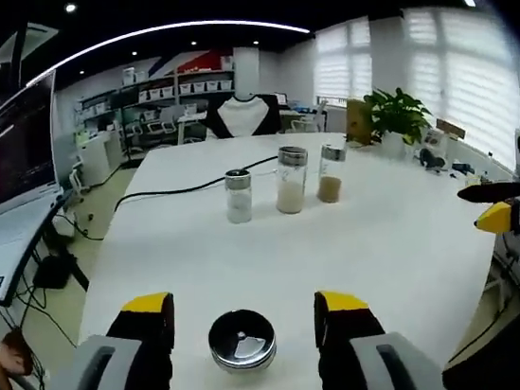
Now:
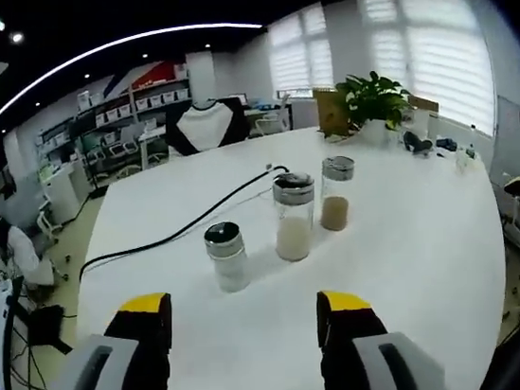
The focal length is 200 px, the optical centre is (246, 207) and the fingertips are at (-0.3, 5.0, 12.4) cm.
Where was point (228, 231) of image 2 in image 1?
[242, 173]
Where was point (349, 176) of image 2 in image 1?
[342, 158]
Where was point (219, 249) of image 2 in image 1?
[233, 181]
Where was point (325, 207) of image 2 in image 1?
[321, 183]
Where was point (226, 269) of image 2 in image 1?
[236, 201]
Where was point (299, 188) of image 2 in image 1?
[296, 153]
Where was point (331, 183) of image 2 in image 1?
[329, 164]
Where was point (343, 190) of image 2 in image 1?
[339, 173]
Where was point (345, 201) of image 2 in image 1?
[339, 181]
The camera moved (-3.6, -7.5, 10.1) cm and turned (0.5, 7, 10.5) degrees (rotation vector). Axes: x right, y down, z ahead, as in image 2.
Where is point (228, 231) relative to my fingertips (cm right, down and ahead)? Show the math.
Match in image 1: (242, 173)
Lens distortion: small
Corrected for the turn = (242, 173) rotated by (-0.5, -7, -10.5) degrees = (211, 178)
Shift in y = 178 − 231 = -53 px
Pixels from centre = 178 − 207 = -29 px
Depth = (focal length × move down − pixels from centre × move ahead) / shift = (200 × (-7.5) − (-29) × 10.1) / (-53) = (-1500 − (-292.9)) / (-53) = -1207.1 / (-53) = 22.8 cm
Right of the camera = (x − centre x) × depth / focal length = (228 − 246) × 22.8 / 200 = -2.1 cm
Down from the camera = (y − centre y) × depth / focal length = (231 − 207) × 22.8 / 200 = 2.7 cm
From the fingertips = (right, down, depth) − fingertips = (-2.1, 2.7, 22.8) − (-0.3, 5.0, 12.4) = (-1.8, -2.3, 10.4) cm
Would closing now pinch that exact spot? no
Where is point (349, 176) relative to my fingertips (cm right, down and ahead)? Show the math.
Match in image 1: (342, 158)
Lens distortion: significant, but it mostly cancels in the depth
Corrected for the turn = (342, 158) rotated by (-0.5, -7, -10.5) degrees = (304, 148)
Shift in x = 304 − 349 = -45 px
Pixels from centre = 304 − 246 = 58 px
Depth = (focal length × move right − pixels from centre × move ahead) / shift = (200 × (-3.6) − 58 × 10.1) / (-45) = (-720 − 585.8) / (-45) = -1305.8 / (-45) = 29.0 cm
Right of the camera ≈ 16.7 cm
Down from the camera ≈ -5.0 cm
From the fingertips = (right, down, depth) − fingertips = (16.7, -5.0, 29.0) − (-0.3, 5.0, 12.4) = (17.0, -10.0, 16.6) cm
Would closing now pinch that exact spot? no
